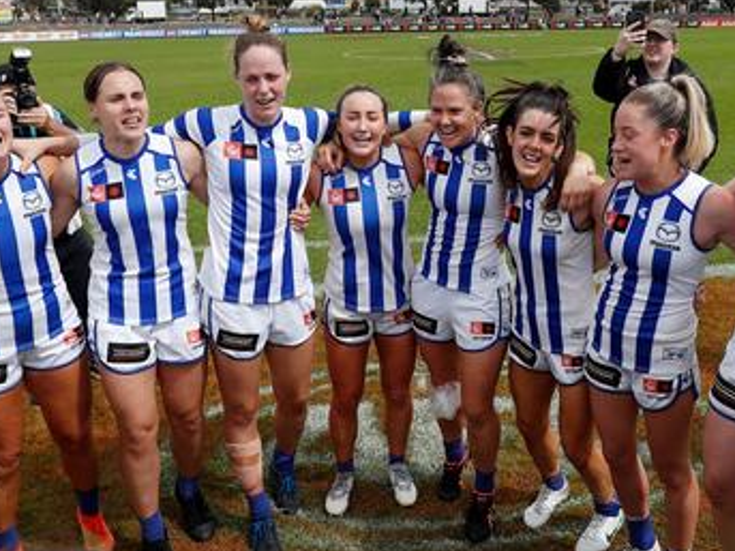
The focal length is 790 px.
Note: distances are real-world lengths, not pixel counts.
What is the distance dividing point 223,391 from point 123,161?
1330mm

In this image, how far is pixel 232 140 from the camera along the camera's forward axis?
426 centimetres

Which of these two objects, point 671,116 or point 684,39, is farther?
point 684,39

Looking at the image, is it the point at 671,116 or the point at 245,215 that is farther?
the point at 245,215

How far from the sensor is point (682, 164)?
3.51m

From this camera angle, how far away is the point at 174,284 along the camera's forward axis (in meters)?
4.17

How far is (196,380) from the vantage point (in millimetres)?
4292

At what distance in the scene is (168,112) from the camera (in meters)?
18.3

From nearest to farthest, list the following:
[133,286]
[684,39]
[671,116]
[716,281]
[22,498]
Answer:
1. [671,116]
2. [133,286]
3. [22,498]
4. [716,281]
5. [684,39]

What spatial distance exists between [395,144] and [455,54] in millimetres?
661

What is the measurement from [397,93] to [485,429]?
17.3 metres

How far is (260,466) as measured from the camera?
14.7ft

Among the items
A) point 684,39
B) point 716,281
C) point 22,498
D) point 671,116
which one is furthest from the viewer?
point 684,39

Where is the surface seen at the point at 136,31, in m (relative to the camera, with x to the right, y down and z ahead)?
(-15.91, -16.90, 54.90)

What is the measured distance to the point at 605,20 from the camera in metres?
59.7

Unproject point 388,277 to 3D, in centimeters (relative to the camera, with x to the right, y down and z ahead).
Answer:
(12, 1, 440)

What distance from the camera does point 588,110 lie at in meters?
16.5

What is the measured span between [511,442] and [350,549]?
143 cm

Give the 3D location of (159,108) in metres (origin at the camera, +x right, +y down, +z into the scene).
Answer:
(-4.89, -3.97, 18.86)

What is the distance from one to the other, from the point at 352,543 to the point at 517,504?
39.1 inches

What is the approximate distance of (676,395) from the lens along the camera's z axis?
3530 mm

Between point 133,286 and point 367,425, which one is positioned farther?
point 367,425

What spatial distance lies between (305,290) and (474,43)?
37.4 metres
